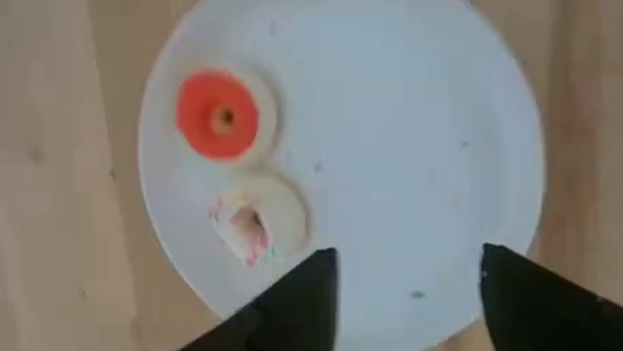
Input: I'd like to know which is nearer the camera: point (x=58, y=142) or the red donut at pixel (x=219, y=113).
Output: The red donut at pixel (x=219, y=113) is the nearer one.
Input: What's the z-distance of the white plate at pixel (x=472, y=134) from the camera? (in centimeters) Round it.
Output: 20 centimeters, roughly.
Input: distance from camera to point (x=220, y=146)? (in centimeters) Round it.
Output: 23 centimeters from the camera.
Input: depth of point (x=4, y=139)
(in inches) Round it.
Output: About 11 inches.
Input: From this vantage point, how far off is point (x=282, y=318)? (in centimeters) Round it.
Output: About 7 centimeters.
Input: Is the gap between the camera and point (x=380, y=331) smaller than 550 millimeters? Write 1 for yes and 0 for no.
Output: 1
